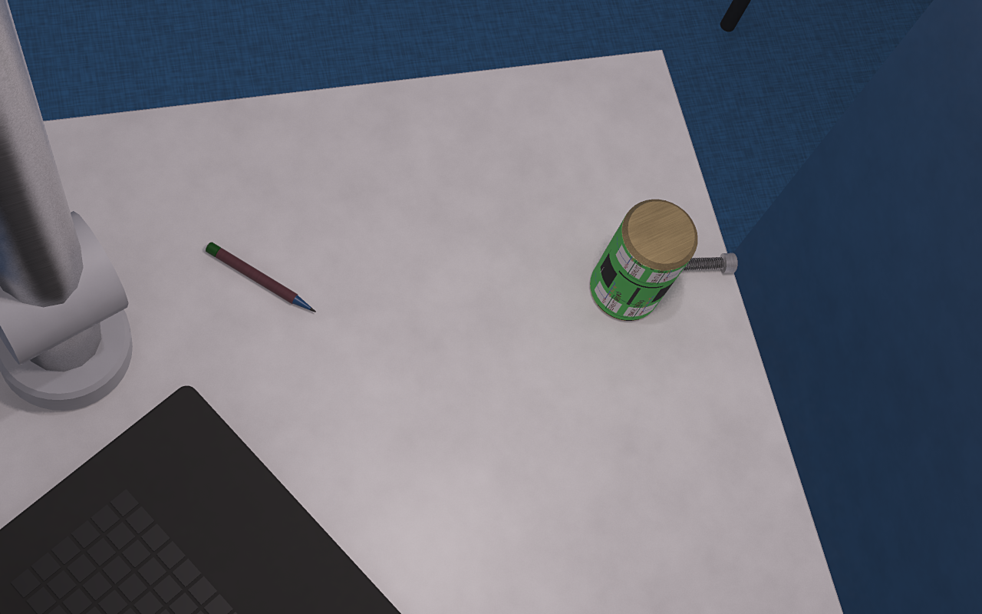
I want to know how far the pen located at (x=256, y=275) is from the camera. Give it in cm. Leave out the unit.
120.3
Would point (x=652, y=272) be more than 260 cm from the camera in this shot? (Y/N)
N
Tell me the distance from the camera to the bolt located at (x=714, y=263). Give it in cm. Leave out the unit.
128.1
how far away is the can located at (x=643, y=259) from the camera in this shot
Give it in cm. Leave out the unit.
114.9
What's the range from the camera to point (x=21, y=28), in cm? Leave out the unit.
228.8
